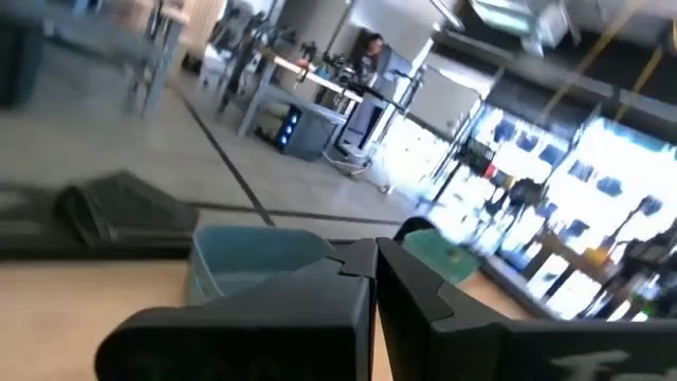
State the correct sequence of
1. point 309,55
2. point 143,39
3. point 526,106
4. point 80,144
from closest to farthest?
point 80,144 → point 143,39 → point 309,55 → point 526,106

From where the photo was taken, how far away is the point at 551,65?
4178mm

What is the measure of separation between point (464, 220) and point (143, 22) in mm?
4085

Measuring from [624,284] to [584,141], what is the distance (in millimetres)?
2931

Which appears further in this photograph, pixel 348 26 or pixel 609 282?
pixel 348 26

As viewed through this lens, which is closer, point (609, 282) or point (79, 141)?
point (609, 282)

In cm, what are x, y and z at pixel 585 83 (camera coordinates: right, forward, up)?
(283.8, 395.4, 129.3)

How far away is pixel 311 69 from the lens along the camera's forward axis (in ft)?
11.47

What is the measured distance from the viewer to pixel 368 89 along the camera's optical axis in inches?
169.40

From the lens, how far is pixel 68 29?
6.642ft

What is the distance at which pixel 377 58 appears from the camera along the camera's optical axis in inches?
168.59

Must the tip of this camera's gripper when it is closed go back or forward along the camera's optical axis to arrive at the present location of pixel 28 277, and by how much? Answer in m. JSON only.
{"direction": "forward", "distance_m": 0.133}

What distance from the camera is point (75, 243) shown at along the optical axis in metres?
0.27

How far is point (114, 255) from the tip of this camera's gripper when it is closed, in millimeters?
274

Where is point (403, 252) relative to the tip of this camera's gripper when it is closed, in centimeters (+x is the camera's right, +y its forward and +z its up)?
(0.6, -1.8, 0.3)

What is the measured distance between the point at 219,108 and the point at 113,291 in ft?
12.86

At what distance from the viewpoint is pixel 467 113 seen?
4.59 m

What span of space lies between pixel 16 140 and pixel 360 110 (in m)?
3.51

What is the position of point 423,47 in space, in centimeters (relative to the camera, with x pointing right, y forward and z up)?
(115.9, 484.8, 208.6)

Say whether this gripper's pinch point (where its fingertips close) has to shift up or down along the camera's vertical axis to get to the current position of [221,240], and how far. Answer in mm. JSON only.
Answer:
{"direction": "down", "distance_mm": 24}

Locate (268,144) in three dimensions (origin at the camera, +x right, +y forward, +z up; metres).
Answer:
(-0.780, 3.620, 0.523)

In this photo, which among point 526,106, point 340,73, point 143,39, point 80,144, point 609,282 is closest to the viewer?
point 609,282

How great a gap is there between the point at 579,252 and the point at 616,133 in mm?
2820

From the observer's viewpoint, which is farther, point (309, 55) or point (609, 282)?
point (309, 55)

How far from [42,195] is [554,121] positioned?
477.7cm

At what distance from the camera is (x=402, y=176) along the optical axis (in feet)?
16.96

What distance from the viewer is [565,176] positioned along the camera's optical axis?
4.00 m
